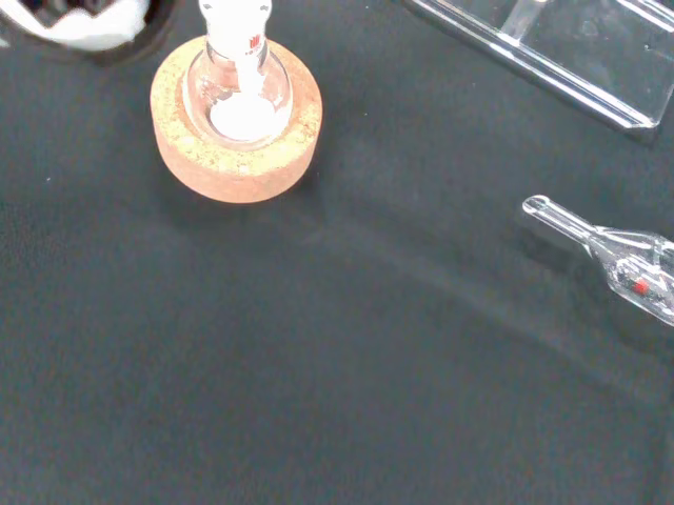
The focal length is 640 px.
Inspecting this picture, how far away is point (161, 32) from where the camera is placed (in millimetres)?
341

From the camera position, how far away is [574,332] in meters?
0.323

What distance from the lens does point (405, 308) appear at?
31.0 centimetres

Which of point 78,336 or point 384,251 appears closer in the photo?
point 78,336

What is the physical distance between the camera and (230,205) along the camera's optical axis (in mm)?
312

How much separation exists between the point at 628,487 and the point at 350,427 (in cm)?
13.3

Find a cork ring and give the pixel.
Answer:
(234, 147)

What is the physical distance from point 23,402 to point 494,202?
24.1 cm

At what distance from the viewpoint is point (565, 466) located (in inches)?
11.67

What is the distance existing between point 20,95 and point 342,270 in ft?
0.577

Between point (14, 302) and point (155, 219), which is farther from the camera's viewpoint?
point (155, 219)

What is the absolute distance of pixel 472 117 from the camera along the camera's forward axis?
0.361 m

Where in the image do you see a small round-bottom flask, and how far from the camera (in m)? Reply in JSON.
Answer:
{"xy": [239, 89], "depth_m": 0.281}

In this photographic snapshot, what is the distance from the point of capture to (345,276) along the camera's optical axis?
0.310 m

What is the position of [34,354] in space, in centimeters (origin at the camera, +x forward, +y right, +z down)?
(26.8, -12.6, 4.2)

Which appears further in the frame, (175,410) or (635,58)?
(635,58)

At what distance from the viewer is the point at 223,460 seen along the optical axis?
0.879 ft

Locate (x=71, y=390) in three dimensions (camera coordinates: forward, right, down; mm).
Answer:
(266, -110, 56)

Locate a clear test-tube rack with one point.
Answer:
(548, 59)

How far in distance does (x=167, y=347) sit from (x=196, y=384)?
20 millimetres
